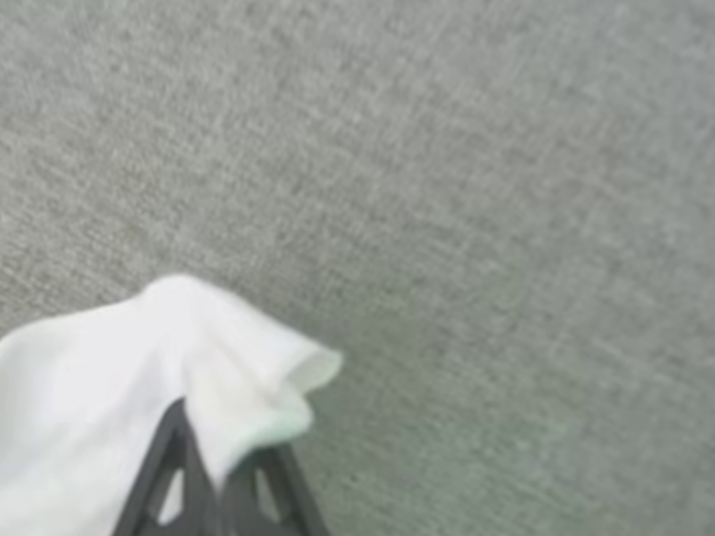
What's the depth to point column 571, row 223?
About 0.134 m
how far away is point column 15, row 159 from the camera in this shot
About 0.117 m
Depth reading at point column 449, row 36?
About 0.135 m
What's the camera's distance to point column 423, row 304?
About 0.127 m
Out of point column 145, row 231 and point column 693, row 108, which is closer in?
Point column 145, row 231
Point column 584, row 95 is how far from the camera?
About 0.139 m
